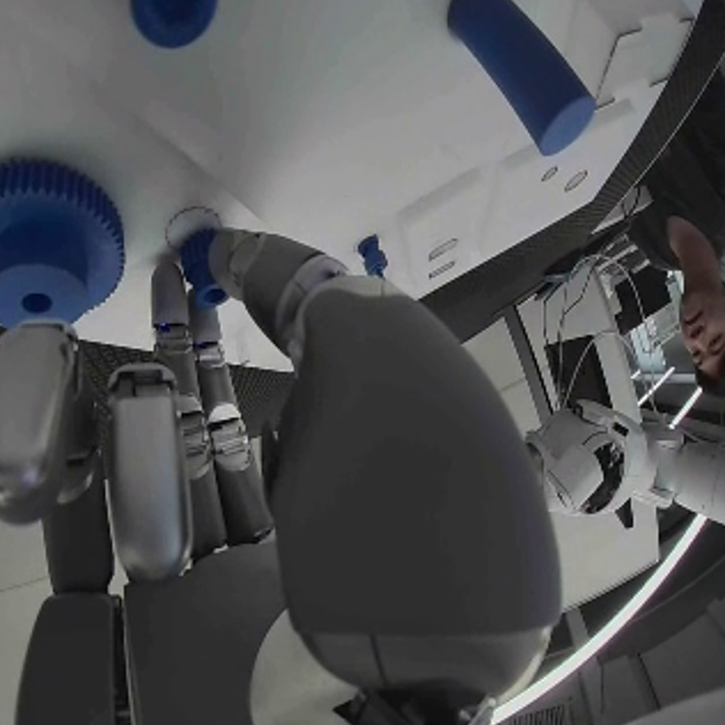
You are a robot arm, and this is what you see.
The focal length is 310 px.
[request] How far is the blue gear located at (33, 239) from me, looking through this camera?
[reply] 4.8 cm.
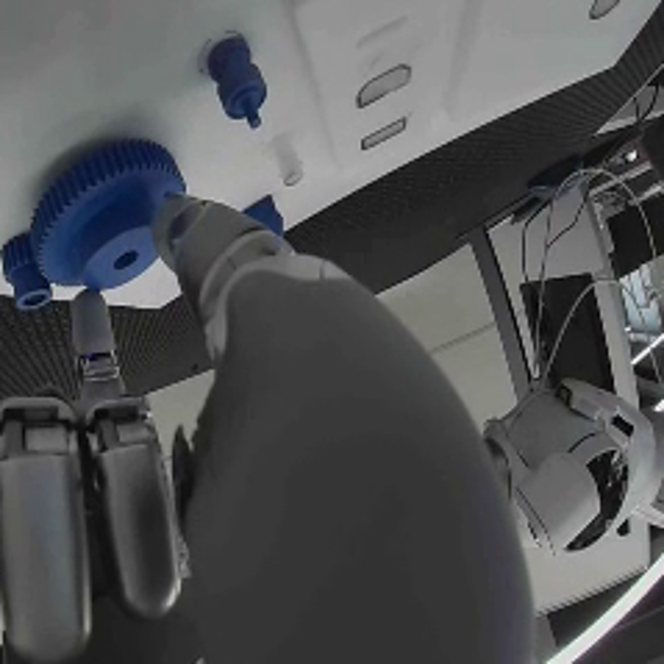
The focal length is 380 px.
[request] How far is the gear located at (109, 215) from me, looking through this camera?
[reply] 11.1 cm.
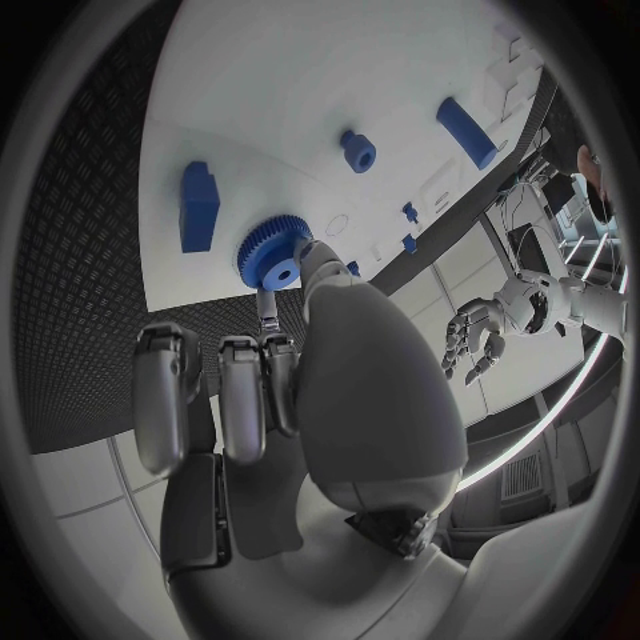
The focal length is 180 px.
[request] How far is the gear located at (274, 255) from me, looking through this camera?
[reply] 11.5 cm.
